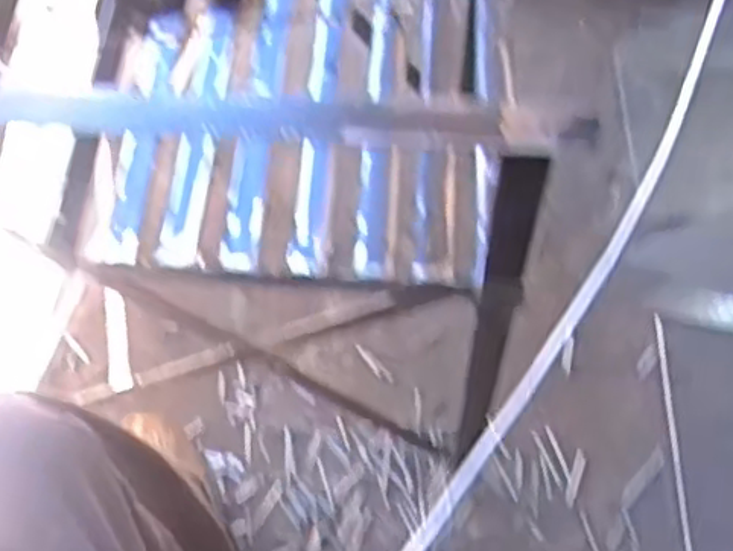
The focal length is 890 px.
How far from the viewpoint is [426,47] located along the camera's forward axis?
0.608 metres

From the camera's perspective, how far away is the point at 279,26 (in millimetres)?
623

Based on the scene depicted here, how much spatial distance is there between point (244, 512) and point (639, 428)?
0.403m

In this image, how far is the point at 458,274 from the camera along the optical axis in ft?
1.728

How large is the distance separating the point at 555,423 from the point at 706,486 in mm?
147

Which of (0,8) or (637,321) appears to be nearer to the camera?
(0,8)

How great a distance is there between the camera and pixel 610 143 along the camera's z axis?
1078mm

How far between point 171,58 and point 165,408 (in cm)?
40.5

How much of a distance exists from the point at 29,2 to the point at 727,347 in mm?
755

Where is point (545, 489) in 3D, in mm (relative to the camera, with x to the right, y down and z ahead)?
(171, 207, 895)

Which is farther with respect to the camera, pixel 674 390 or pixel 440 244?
pixel 674 390

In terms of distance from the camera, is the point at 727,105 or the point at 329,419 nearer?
the point at 329,419

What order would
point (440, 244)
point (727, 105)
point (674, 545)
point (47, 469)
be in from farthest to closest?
point (727, 105) > point (674, 545) > point (440, 244) > point (47, 469)

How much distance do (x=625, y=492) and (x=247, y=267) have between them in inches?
20.60

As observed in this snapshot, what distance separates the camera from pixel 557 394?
0.942 metres

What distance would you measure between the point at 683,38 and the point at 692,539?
2.015 feet

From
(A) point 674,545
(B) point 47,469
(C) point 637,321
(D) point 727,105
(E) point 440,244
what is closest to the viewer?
(B) point 47,469

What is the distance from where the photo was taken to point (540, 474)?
2.955 feet

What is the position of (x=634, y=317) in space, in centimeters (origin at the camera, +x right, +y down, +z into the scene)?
(28.0, 4.3, 97.6)

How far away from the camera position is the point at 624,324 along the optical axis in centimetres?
97.4

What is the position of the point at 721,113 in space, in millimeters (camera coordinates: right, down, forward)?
(423, -196, 1119)

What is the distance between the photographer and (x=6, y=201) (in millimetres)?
517

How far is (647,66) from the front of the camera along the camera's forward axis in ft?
3.779
